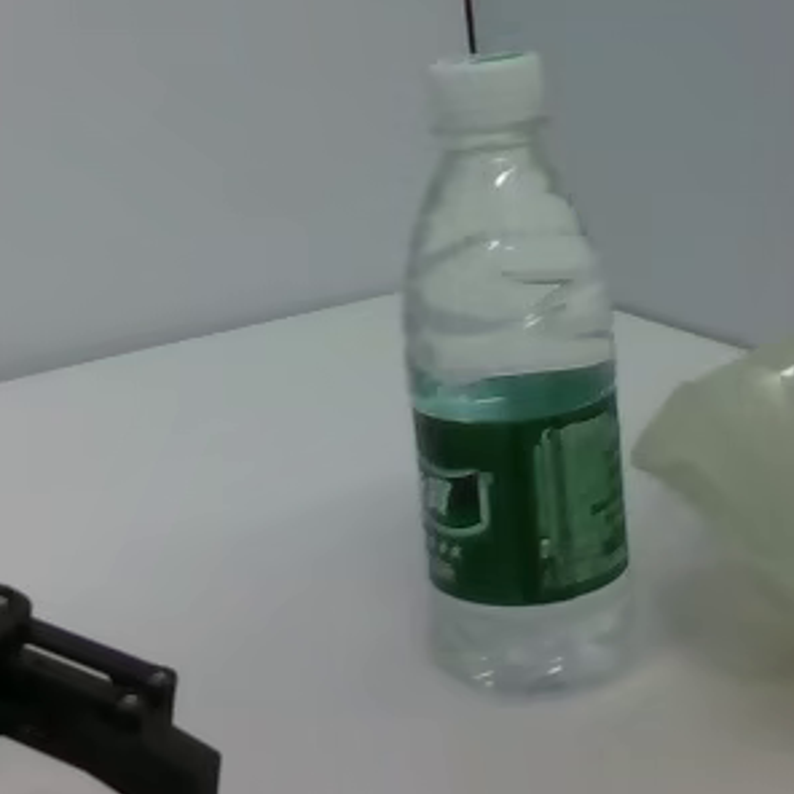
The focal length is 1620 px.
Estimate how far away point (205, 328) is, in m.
0.886
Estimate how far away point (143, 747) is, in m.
0.318
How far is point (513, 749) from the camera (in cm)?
42.9
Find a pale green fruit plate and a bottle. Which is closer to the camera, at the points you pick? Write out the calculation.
Pale green fruit plate: at (779, 446), depth ≈ 53.5 cm
Bottle: at (511, 339), depth ≈ 43.4 cm
Comparison: 43.4 < 53.5
Closer: bottle
